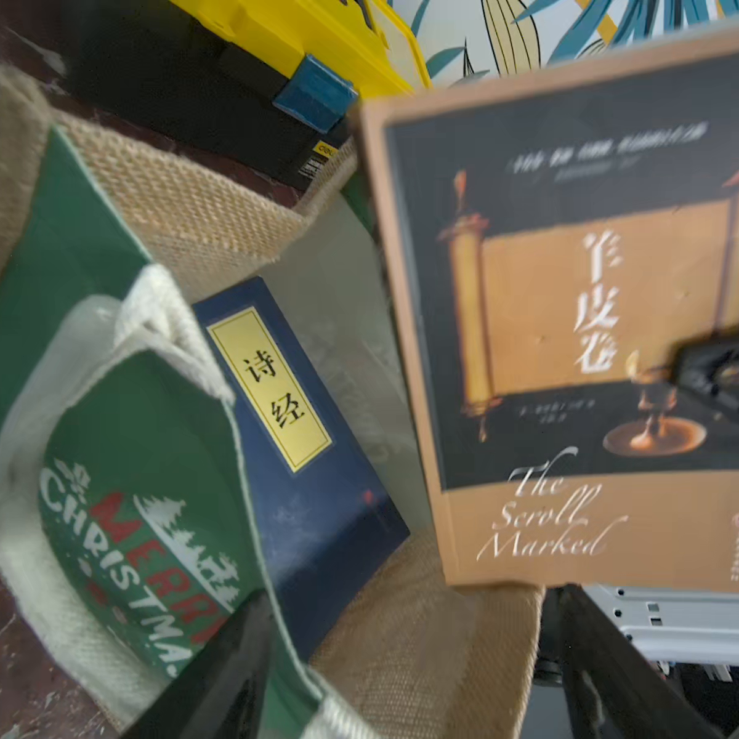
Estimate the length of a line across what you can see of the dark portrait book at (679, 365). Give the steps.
True size ≈ 21.5 cm
Opposite edges: (619, 50), (723, 590)
Size in pixels = √((723 − 619)² + (590 − 50)²) = 550 px
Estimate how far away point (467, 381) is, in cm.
16.2
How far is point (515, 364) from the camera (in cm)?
15.9
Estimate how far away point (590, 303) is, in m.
0.15
